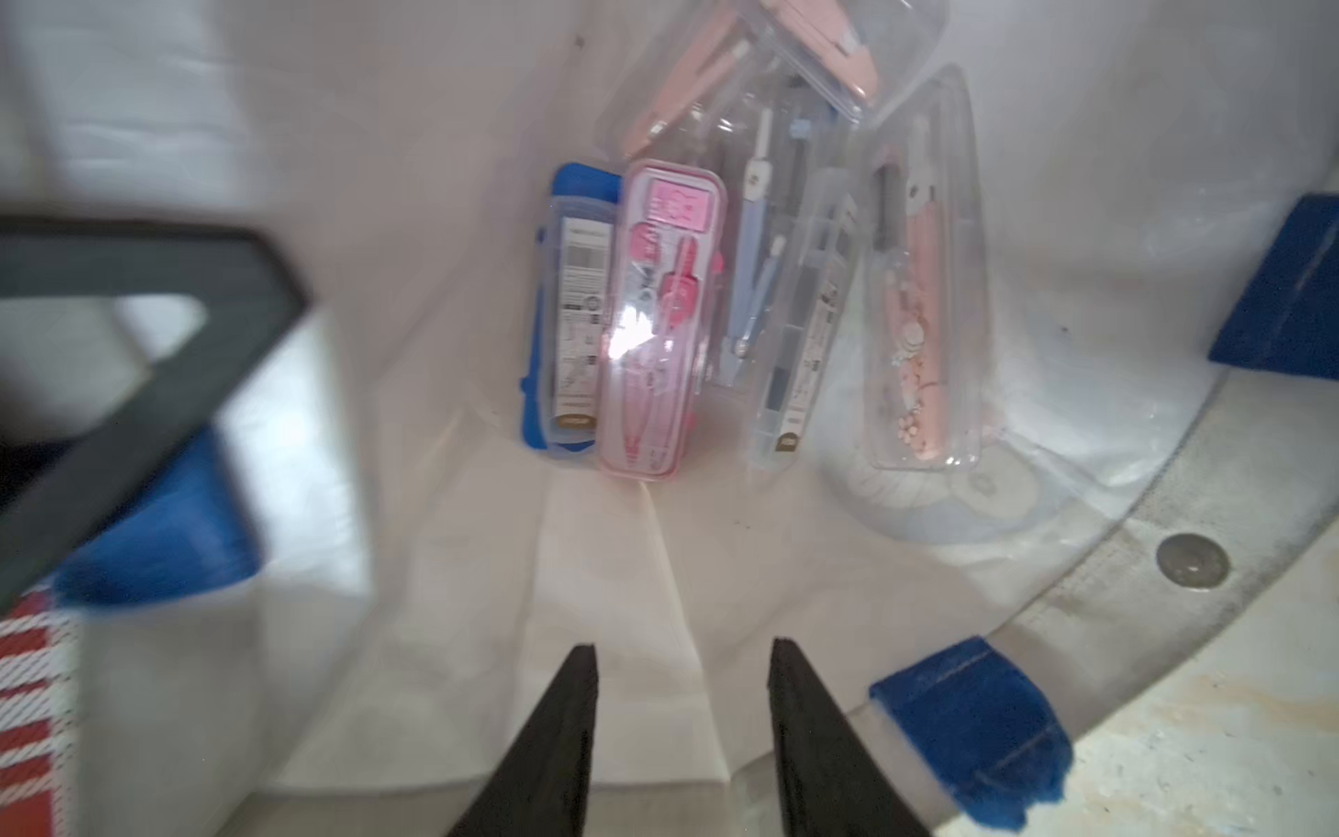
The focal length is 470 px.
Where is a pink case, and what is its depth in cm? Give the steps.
Position in the image: (671, 210)
Edge pixels: (634, 478), (678, 165)
Apparent size = √((678 − 634)² + (478 − 165)²) = 316 px
Actual size ≈ 14.7 cm
Distance = focal length × actual size / apparent size = 470 × 14.7 / 316 = 21.9 cm
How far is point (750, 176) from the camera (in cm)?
21.4
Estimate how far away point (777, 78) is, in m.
0.200
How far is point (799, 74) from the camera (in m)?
0.199
